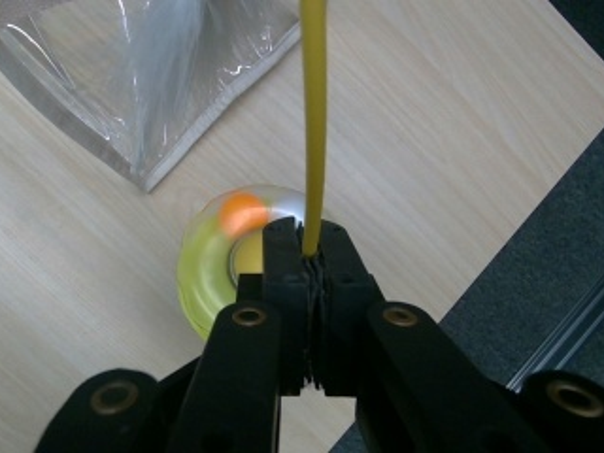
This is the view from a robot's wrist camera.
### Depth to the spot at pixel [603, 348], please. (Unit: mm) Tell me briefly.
Measured from the camera, the spot at pixel [603, 348] is 1121 mm away.

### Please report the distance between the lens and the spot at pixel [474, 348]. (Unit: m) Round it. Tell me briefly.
The z-distance from the camera to the spot at pixel [474, 348] is 1.05 m.

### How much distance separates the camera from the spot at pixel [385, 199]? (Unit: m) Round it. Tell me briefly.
Looking through the camera, the spot at pixel [385, 199] is about 0.34 m away.

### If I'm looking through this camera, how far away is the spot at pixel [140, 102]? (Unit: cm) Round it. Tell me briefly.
The spot at pixel [140, 102] sits 30 cm from the camera.

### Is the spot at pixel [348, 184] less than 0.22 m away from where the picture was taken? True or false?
False

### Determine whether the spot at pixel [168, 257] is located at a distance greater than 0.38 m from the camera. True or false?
False

